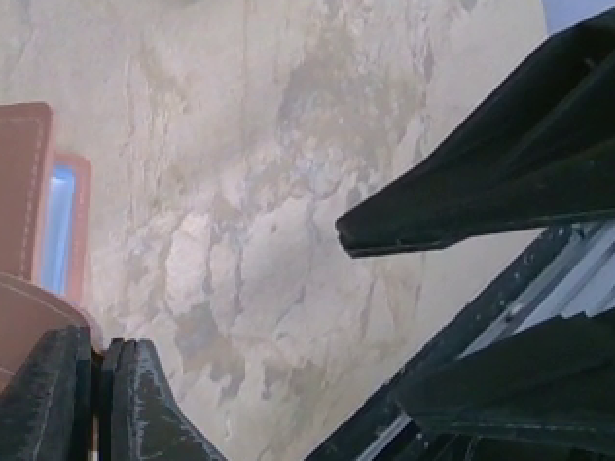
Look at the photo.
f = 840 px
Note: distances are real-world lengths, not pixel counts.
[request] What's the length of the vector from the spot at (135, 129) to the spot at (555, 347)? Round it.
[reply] 17 cm.
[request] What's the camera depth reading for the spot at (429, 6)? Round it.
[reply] 51 cm.
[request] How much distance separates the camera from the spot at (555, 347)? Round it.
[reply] 24 cm.
